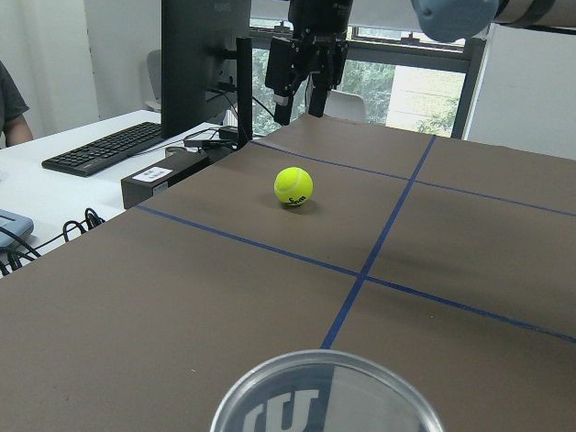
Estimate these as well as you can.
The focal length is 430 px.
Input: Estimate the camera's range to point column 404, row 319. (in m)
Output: 0.512 m.
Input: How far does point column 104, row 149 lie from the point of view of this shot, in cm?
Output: 117.3 cm.
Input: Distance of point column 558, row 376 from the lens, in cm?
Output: 44.7 cm.
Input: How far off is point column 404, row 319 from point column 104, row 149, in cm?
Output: 97.3 cm.
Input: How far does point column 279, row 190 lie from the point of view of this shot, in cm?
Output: 74.9 cm.
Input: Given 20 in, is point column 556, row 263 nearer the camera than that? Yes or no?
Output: No.
